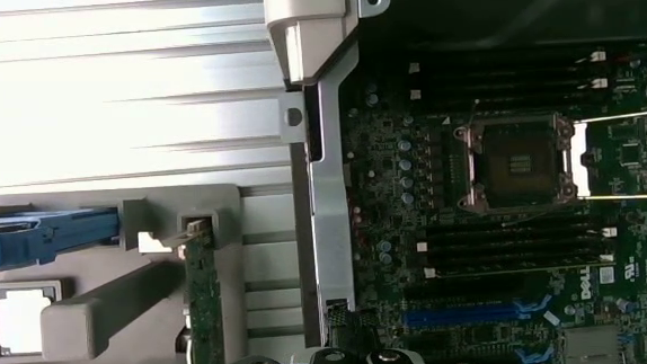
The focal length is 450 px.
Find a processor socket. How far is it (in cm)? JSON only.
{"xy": [516, 156], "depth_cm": 35.0}
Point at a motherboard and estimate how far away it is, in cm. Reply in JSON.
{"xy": [516, 184], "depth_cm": 35.1}
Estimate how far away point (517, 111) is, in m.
0.35
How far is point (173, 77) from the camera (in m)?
0.37
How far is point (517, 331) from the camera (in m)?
0.36
